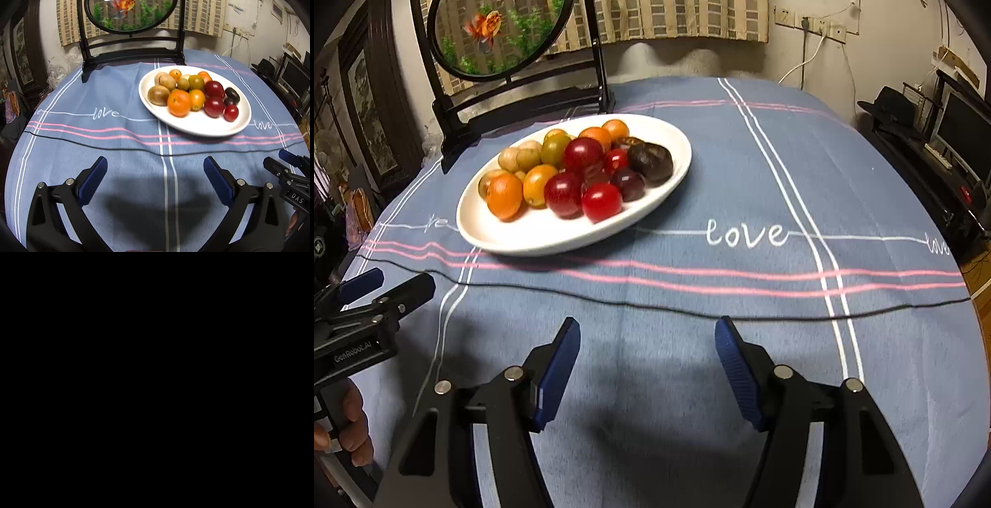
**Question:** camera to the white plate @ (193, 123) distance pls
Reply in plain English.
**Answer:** It's roughly 8.1 inches from the lens.

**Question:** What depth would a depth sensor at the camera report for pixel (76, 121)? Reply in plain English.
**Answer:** 8.3 inches from the camera.

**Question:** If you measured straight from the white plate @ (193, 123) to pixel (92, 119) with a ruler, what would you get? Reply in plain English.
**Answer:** Just about 7.7 inches.

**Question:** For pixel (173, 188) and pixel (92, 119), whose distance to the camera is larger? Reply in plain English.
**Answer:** Pixel (92, 119) is further.

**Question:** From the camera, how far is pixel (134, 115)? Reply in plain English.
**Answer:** Around 8.9 inches.

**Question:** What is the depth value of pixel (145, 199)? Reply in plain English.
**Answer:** Somewhere near 5.1 inches.

